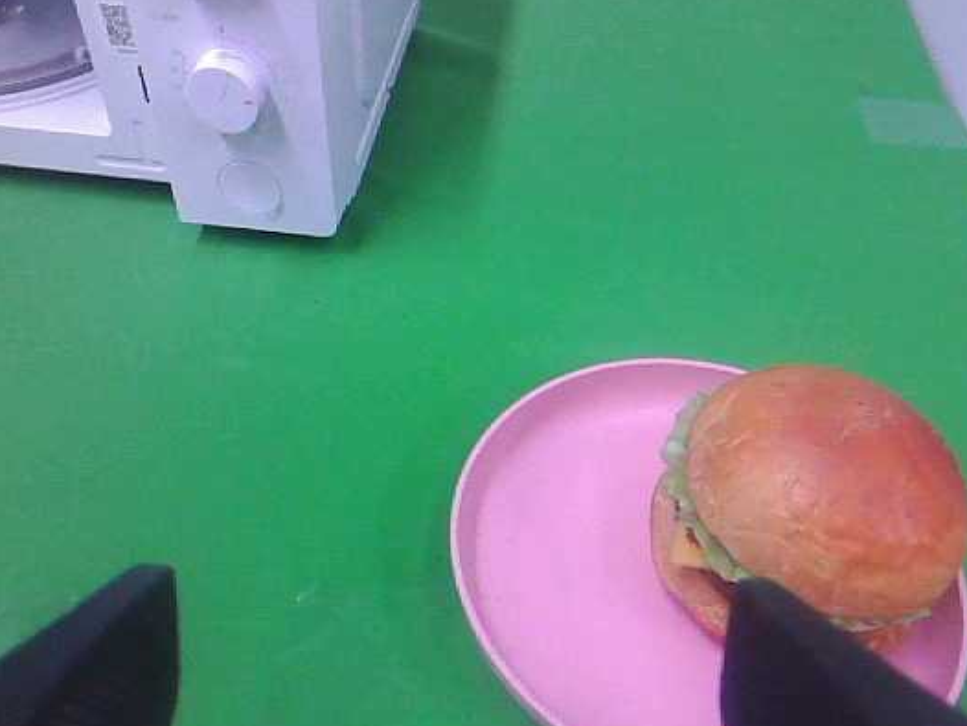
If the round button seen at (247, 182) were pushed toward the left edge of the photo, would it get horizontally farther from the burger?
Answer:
yes
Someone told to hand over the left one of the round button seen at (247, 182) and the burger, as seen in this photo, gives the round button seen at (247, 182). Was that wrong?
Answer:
no
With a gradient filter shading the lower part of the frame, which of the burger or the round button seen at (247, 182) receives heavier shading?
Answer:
the burger
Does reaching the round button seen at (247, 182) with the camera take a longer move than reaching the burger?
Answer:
yes
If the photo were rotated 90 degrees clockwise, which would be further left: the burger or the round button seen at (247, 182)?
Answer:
the burger
